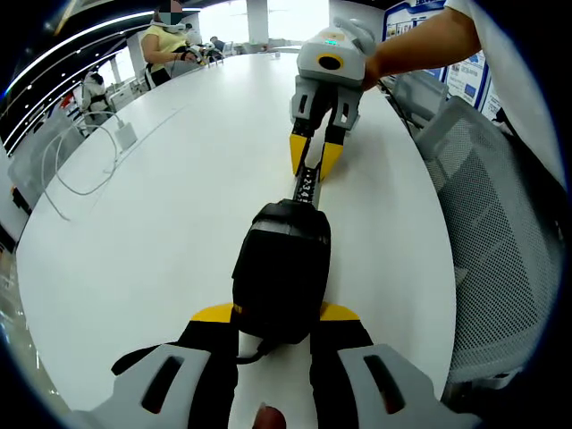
From the viewpoint of this shot, is point (126, 245) under 7.2cm away? no
Estimate the camera's range to point (409, 186). [centimeters] 22.9cm
I need to know: is point (357, 67) over 10cm from the camera? yes
Let me know the depth of point (402, 80). [centimeters] 99.0cm
